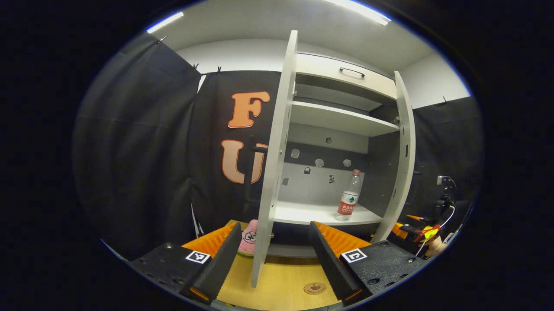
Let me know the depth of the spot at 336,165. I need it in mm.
roughly 687 millimetres
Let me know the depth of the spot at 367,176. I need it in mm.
roughly 629 millimetres
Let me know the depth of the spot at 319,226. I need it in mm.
roughly 127 millimetres
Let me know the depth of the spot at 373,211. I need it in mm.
roughly 493 millimetres
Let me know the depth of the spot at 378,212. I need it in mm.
roughly 448 millimetres
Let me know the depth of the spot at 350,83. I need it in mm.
roughly 430 millimetres
